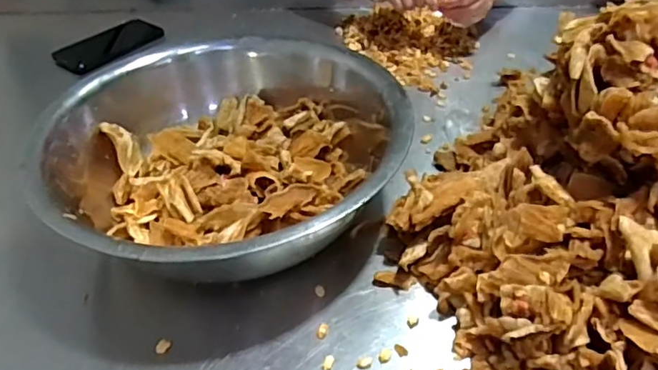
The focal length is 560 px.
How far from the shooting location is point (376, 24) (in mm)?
778

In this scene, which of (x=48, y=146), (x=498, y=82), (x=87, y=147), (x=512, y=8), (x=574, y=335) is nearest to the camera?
(x=574, y=335)

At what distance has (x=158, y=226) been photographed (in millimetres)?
502

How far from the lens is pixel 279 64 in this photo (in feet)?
1.942

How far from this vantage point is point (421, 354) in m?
0.435

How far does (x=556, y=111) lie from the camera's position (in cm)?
46.6

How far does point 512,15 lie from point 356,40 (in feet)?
0.825

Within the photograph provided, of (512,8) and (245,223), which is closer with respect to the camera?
(245,223)

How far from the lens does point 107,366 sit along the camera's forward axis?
44.1cm

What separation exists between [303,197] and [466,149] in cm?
19.6

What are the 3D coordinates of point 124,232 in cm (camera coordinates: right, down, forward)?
(-18.1, 4.2, 50.0)

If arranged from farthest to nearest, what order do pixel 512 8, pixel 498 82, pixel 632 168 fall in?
pixel 512 8, pixel 498 82, pixel 632 168

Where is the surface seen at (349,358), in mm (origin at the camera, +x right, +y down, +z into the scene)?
(16, 137, 438)

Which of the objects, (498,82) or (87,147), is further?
(498,82)

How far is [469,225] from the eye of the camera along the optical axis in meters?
0.461

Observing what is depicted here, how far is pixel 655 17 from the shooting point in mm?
397

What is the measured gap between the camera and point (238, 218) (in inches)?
19.42

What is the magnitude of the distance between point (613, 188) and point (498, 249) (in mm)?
112

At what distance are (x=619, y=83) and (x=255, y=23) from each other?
569mm

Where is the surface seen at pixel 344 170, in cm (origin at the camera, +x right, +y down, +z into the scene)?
(1.7, -1.5, 58.9)

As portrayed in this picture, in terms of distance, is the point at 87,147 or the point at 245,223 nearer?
the point at 245,223

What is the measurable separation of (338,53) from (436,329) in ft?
1.001

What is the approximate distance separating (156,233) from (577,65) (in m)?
0.381
